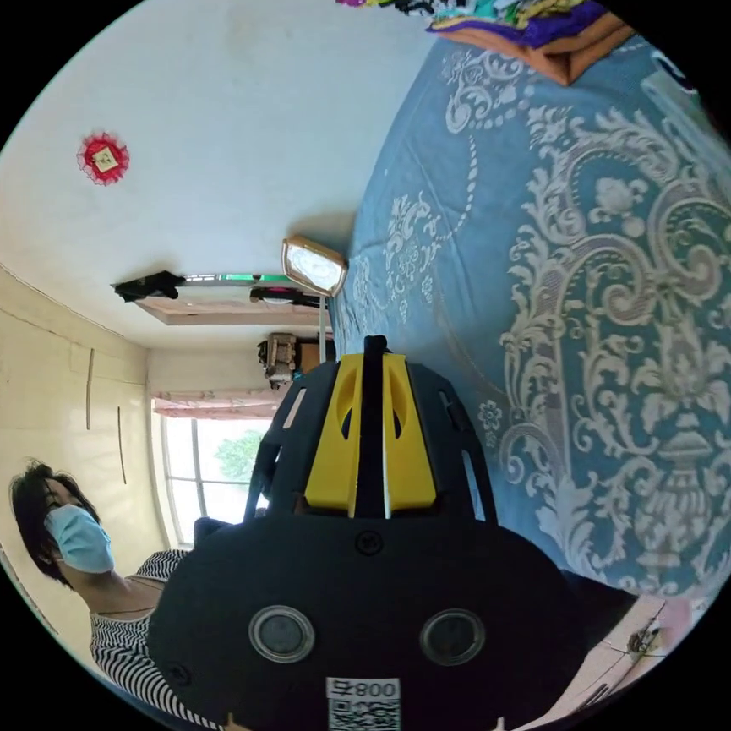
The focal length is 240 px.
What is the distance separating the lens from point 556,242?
0.279 meters

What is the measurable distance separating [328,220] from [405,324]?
4.335ft

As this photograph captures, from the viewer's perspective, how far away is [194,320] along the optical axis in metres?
3.730

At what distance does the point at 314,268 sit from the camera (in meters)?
2.161

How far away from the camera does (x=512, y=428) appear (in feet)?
1.313

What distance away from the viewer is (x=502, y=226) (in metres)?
0.393

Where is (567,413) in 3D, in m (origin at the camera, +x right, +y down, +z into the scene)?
(0.309, 0.075, 0.282)

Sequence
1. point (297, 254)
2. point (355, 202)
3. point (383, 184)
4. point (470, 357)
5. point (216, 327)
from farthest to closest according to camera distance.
1. point (216, 327)
2. point (297, 254)
3. point (355, 202)
4. point (383, 184)
5. point (470, 357)

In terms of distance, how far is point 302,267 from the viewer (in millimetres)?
2217

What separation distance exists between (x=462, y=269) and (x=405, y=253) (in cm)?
40.4

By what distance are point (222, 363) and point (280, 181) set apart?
17.280 feet

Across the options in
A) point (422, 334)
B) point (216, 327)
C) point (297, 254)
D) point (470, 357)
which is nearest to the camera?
point (470, 357)

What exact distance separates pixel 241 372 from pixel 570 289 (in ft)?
20.453

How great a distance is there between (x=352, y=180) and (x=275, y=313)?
3241mm

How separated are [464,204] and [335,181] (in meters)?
1.172

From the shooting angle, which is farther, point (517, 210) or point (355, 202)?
point (355, 202)

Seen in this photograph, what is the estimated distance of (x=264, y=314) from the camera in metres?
4.060

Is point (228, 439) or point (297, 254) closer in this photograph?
point (297, 254)

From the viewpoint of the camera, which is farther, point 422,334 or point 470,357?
point 422,334

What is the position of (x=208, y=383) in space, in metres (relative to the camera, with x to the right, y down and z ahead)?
(-3.915, 0.448, 5.206)

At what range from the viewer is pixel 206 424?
531.6 centimetres

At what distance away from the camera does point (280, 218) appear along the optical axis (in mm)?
1582

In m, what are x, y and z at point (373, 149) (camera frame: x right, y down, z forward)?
(0.039, -1.207, 1.007)
